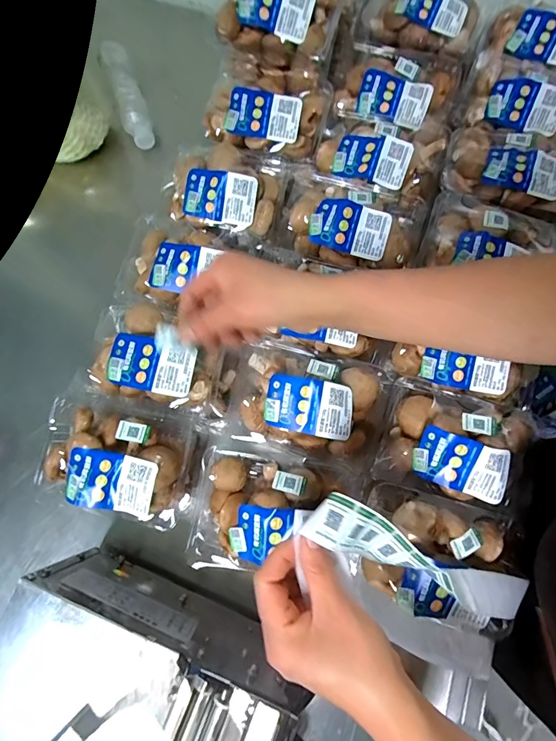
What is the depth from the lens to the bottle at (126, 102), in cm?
66.4
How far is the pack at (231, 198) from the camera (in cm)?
53.4
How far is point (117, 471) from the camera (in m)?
0.429
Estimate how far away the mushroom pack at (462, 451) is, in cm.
44.7
